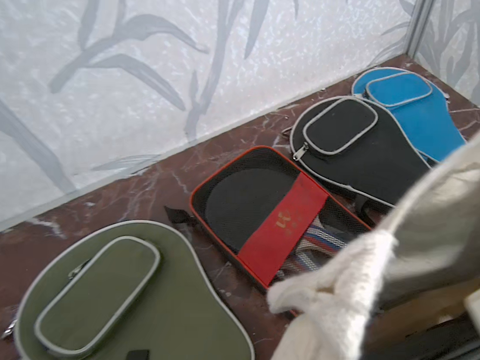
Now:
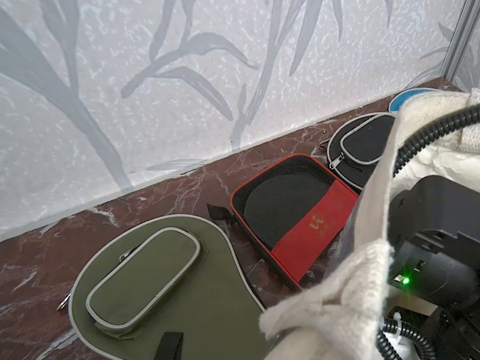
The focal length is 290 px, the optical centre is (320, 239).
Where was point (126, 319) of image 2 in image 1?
[83, 342]
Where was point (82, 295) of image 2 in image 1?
[30, 320]
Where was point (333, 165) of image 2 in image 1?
[297, 156]
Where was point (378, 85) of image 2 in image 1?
[340, 64]
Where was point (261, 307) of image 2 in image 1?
[229, 313]
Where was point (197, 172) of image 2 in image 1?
[151, 170]
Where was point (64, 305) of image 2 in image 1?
[9, 332]
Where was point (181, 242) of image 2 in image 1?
[138, 252]
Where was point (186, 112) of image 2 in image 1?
[131, 105]
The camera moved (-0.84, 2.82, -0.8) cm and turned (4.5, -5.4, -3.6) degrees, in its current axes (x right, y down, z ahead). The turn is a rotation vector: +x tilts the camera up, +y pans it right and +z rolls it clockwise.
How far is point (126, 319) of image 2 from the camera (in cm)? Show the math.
Same point in image 1: (83, 342)
Lens distortion: small, but non-square pixels can throw off triangulation
Estimated depth ≈ 34.3 cm
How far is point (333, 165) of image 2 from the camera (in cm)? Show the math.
Same point in image 1: (297, 156)
Lens distortion: small, but non-square pixels can throw off triangulation
Estimated depth ≈ 50.7 cm
